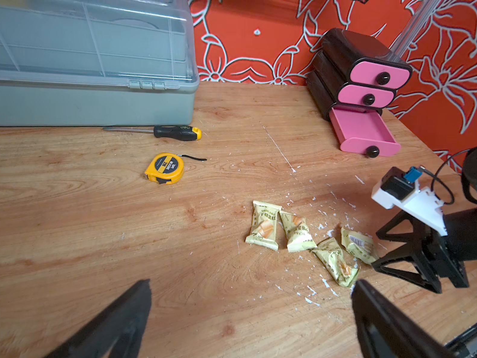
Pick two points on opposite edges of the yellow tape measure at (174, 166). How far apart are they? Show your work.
Actual size: about 5.4 cm
Opposite edges: (173, 183), (176, 155)
Size in pixels = sqrt((176 - 173)^2 + (183 - 155)^2) = 28 px
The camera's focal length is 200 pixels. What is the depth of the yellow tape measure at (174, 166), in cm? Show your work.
Depth = focal length * actual size / size in pixels = 200 * 5.4 / 28 = 38.6 cm
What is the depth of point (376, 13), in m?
0.67
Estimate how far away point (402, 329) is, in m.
0.06
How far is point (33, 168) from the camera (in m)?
0.34
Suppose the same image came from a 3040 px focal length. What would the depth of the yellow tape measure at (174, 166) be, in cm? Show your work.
Depth = focal length * actual size / size in pixels = 3040 * 5.4 / 28 = 586.3 cm
